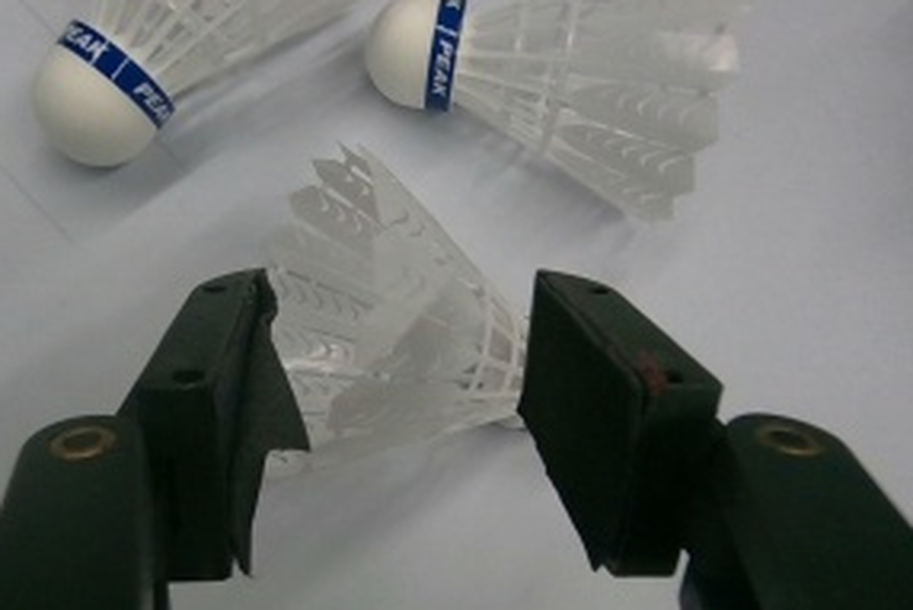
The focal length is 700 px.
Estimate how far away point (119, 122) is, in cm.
14.1
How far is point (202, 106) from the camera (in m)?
0.17
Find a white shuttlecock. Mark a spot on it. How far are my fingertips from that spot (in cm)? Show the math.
Where the fingertips would meet: at (395, 341), depth ≈ 10.8 cm
White shuttlecock: at (592, 68), depth ≈ 14.6 cm
Forward = object depth − fingertip depth = 14.6 − 10.8 = 3.8 cm
Right of the fingertips ≈ 4.3 cm
Down from the fingertips ≈ -5.9 cm
Straight-line distance = √(forward² + right² + down²) = √(3.8² + 4.3² + (-5.9)²) = 8.2 cm
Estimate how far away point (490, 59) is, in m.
0.16
